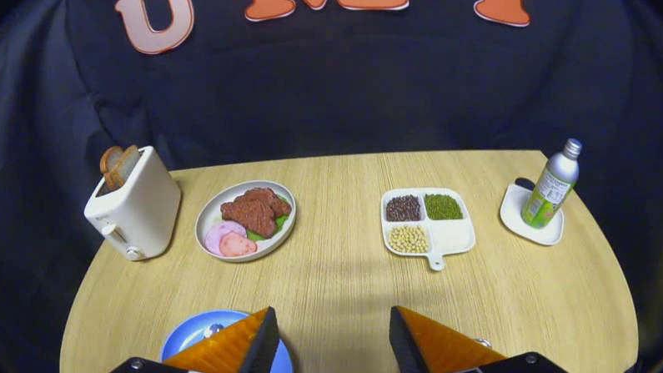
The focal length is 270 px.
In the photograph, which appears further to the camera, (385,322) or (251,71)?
(251,71)

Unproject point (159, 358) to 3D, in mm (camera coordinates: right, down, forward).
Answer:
(-268, 296, 274)

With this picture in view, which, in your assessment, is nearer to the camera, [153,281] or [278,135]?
[153,281]

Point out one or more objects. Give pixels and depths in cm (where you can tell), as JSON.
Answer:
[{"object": "blue plate", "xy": [191, 330], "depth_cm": 30.3}, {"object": "white toaster", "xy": [136, 209], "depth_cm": 38.7}, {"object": "wooden table", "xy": [343, 284], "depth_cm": 38.0}, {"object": "wire cutlery holder", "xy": [481, 343]}, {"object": "bottle", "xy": [552, 186], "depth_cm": 32.8}]

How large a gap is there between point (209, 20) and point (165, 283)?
65.5cm

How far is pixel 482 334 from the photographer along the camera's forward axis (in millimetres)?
274

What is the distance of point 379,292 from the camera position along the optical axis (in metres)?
0.362

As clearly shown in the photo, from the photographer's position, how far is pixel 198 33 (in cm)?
50.7

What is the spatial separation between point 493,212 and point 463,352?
1.497 ft

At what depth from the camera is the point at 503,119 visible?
611 millimetres

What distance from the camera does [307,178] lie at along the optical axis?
614 millimetres

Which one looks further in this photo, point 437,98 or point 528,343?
point 437,98

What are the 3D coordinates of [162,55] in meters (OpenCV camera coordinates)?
(-0.453, -0.416, 0.550)

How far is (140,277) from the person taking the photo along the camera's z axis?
0.407 m

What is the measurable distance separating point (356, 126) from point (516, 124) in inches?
17.76

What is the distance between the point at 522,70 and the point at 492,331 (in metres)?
0.644

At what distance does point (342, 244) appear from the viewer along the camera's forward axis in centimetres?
44.8

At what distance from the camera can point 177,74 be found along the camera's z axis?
60.3 cm
